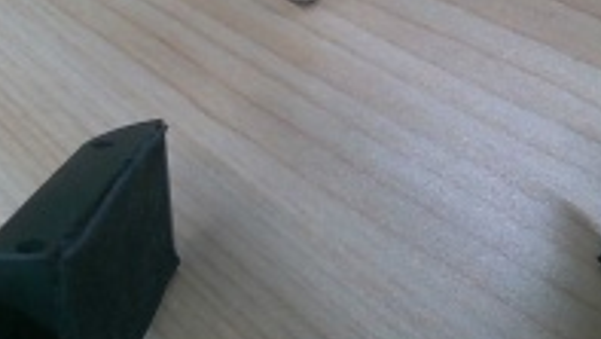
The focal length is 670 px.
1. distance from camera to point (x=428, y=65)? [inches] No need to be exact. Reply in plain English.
About 5in.
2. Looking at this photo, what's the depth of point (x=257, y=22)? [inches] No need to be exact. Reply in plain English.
About 5in.
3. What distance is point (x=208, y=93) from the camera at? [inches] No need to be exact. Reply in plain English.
Approximately 5in.
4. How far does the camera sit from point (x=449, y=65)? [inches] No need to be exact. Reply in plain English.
5in.
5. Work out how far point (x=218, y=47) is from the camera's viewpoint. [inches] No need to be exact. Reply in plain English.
I'd say 5in.
